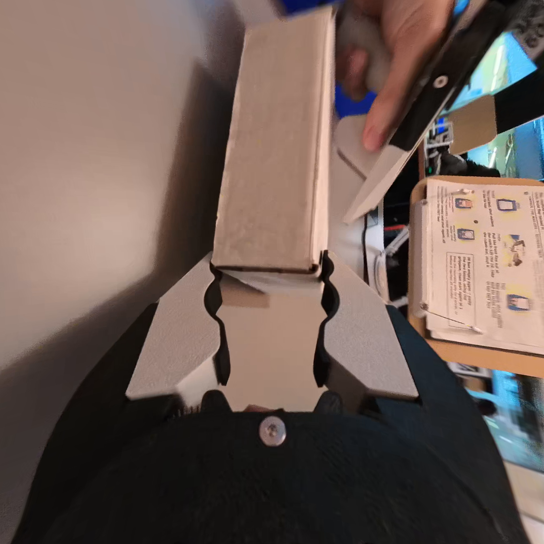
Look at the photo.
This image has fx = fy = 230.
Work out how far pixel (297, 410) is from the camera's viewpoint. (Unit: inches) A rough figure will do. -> 10 in
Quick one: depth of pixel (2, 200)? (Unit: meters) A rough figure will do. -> 0.09 m
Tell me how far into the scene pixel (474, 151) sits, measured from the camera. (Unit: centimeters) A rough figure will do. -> 497 cm
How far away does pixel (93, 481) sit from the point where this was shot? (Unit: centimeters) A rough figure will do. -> 4 cm
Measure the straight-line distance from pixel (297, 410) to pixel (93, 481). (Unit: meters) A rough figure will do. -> 0.24 m
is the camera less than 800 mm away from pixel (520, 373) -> yes
